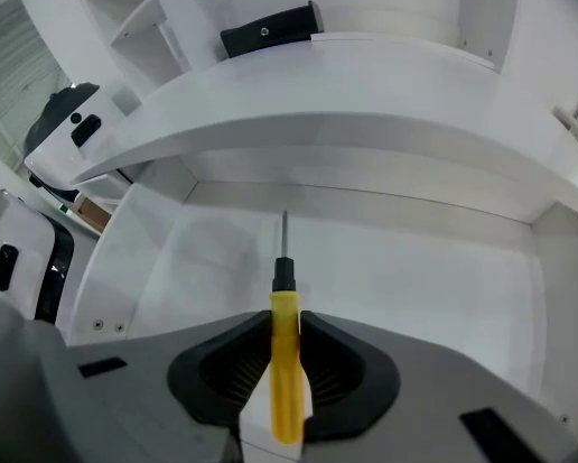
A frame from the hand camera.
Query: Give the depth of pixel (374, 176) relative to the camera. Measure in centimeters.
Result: about 15.3 cm
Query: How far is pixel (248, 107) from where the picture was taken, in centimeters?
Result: about 7.6 cm
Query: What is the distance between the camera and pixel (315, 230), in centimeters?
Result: about 16.5 cm
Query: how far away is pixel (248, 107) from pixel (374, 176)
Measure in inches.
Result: about 5.2 in
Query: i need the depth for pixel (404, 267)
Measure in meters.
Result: about 0.132 m
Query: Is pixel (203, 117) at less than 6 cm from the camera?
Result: no
